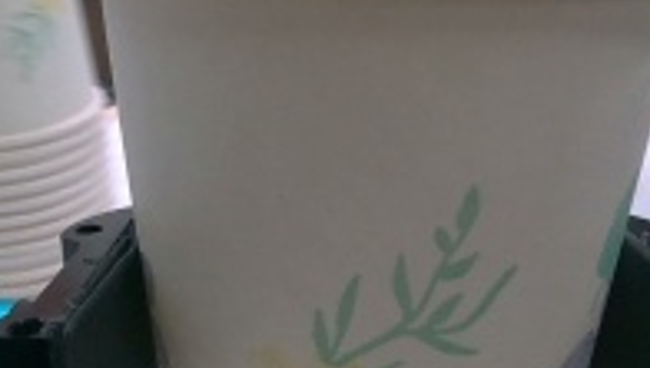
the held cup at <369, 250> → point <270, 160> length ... 12 millimetres.
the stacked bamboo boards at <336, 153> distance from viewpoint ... No stacked bamboo boards in view.
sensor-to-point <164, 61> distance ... 68 millimetres.
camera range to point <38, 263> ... 237 millimetres.
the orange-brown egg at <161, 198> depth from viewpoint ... Not visible.
